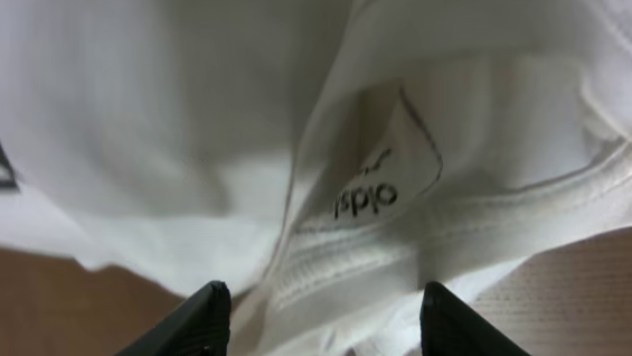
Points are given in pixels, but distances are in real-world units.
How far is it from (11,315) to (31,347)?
0.027 meters

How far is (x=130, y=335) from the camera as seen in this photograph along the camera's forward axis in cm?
21.7

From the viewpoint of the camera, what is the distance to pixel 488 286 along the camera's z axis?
156 mm

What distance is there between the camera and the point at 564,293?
0.154 metres

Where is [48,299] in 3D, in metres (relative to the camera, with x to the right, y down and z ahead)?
(-0.160, 0.073, 0.218)

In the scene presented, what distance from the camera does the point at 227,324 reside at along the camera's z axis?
3.80 inches

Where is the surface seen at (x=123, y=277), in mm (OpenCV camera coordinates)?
(-105, 54, 199)

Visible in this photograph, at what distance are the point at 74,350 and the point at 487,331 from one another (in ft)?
0.863

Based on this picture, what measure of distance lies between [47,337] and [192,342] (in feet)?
0.753

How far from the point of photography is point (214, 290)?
0.279ft

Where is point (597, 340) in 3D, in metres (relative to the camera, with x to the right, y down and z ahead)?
(0.126, 0.073, 0.160)

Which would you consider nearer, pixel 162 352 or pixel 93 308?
pixel 162 352

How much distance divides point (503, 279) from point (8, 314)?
289 millimetres

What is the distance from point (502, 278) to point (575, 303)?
0.033 metres

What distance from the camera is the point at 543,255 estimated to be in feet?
0.489

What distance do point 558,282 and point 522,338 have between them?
0.034 meters

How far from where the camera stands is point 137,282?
0.652 ft

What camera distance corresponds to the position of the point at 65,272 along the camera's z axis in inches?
8.12

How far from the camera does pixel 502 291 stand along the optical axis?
159 mm
